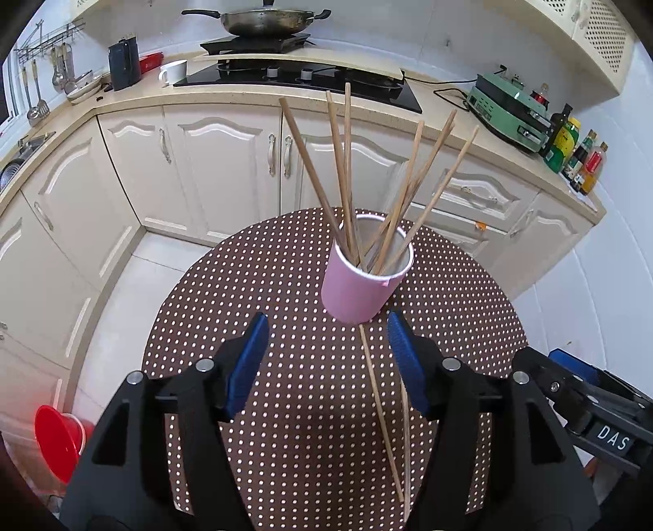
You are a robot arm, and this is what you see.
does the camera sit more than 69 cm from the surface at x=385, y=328 No
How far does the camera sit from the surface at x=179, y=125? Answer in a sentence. Along the camera's viewing axis, the surface at x=179, y=125 is 59.9 cm out.
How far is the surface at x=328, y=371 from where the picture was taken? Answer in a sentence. The distance from the camera to the surface at x=328, y=371 is 25.9 cm.
